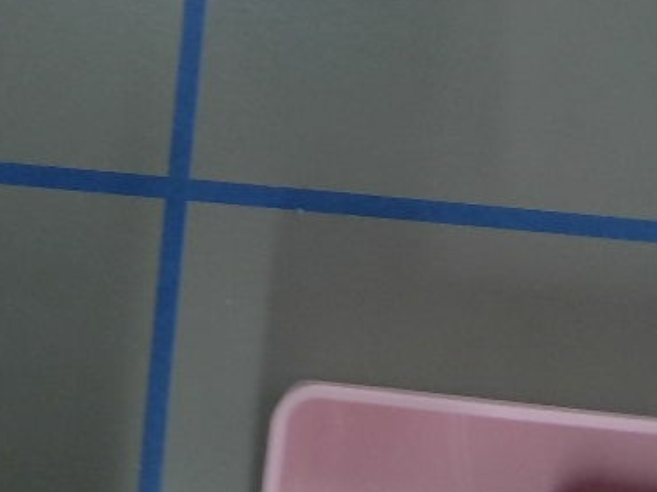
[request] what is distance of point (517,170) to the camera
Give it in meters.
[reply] 0.379 m
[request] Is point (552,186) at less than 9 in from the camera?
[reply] no
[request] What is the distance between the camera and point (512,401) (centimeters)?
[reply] 37.3 cm
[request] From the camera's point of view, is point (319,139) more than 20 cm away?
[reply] yes
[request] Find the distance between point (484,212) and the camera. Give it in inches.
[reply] 14.8 in
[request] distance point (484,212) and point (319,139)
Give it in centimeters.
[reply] 8.3 cm
